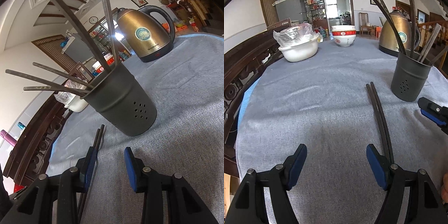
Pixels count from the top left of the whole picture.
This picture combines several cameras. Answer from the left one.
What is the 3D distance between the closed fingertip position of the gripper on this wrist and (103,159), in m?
0.065

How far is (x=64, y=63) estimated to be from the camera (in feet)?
7.768

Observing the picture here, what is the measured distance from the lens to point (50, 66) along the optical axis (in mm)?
1989

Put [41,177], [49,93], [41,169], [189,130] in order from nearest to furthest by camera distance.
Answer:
[41,177] → [189,130] → [41,169] → [49,93]

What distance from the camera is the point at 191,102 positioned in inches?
4.77

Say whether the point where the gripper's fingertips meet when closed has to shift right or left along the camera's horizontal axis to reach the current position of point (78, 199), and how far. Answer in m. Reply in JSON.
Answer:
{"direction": "left", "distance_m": 0.057}

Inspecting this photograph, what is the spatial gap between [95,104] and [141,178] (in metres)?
0.100

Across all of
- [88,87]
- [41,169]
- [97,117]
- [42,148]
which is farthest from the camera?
[42,148]

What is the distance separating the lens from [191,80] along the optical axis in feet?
0.476

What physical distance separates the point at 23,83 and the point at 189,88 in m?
2.141

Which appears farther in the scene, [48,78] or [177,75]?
[48,78]

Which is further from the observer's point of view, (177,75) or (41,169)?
(41,169)

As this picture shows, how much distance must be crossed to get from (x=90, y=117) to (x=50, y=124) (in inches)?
14.63

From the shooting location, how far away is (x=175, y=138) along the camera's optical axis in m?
0.111

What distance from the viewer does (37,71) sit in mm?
1669

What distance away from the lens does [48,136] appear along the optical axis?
0.535 m

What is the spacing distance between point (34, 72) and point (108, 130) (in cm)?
224.1

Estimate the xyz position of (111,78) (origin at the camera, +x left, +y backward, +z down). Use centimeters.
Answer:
(0.0, -11.4, -3.7)

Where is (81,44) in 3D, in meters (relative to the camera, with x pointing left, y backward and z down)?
(0.785, -2.351, -1.818)

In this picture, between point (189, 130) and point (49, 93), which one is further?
point (49, 93)

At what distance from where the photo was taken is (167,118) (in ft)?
0.458

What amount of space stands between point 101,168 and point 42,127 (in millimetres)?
529

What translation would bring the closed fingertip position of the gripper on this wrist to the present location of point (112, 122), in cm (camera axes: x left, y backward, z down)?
(-0.5, -3.0, -3.3)

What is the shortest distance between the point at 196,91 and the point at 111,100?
13.4 centimetres

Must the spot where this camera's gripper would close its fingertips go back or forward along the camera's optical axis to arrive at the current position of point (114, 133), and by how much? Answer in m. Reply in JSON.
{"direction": "forward", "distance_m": 0.080}

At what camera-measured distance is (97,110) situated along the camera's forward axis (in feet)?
0.476

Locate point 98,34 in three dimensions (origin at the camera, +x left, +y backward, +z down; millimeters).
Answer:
(517, -3513, -3226)
